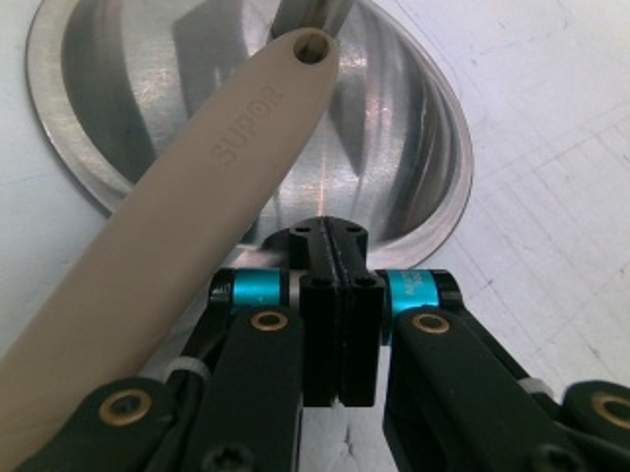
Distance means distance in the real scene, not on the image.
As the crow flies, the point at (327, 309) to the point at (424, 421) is two centimetres.
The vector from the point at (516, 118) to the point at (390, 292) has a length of fourteen centimetres.
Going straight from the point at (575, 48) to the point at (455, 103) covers twelve centimetres.
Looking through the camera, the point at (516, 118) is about nineteen centimetres away.
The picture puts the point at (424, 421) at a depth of six centimetres.
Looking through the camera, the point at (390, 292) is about eight centimetres away.
